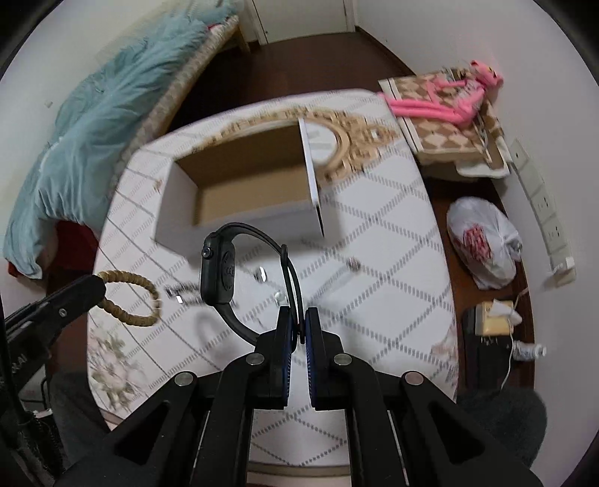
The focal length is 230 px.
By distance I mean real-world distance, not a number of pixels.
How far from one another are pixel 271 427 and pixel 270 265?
0.600ft

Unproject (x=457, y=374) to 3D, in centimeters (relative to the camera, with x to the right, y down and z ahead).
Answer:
(16.8, 12.7, 17.6)

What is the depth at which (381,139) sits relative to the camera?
0.950 ft

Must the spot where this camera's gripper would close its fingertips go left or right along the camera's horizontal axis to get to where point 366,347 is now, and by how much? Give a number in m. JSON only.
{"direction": "right", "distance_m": 0.066}

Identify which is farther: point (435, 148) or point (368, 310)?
point (435, 148)

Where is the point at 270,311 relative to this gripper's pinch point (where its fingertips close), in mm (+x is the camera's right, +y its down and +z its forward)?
(-29, 24, 109)

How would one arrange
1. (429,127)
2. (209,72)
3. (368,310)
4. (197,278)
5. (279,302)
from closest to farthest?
1. (368,310)
2. (279,302)
3. (197,278)
4. (429,127)
5. (209,72)

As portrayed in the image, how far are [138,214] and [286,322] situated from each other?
38.0cm

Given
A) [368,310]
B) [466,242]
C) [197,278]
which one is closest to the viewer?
[368,310]

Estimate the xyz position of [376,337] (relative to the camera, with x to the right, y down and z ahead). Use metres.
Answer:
(0.078, 0.082, 0.209)

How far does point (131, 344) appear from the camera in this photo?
256 millimetres

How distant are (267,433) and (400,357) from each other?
162mm

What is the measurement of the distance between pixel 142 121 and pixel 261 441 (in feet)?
2.55

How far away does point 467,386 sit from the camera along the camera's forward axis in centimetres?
47.2

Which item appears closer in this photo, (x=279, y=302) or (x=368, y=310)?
(x=368, y=310)

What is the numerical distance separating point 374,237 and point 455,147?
21.92 inches

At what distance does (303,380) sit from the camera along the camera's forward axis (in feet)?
0.68

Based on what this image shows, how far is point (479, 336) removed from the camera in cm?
49.6

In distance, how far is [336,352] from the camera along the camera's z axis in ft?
0.29

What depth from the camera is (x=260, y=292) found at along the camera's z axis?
248 millimetres

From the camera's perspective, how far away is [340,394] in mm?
68

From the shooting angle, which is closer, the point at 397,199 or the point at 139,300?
the point at 397,199

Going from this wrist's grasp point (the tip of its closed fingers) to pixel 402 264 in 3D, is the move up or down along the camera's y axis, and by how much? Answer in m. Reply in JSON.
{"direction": "up", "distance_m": 0.026}

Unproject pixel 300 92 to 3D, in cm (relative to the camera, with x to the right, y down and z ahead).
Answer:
(1.3, -91.4, 106.9)

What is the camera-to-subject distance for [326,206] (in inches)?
10.59

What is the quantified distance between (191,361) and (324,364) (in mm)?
225

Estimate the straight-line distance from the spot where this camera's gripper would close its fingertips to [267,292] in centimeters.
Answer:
12.3
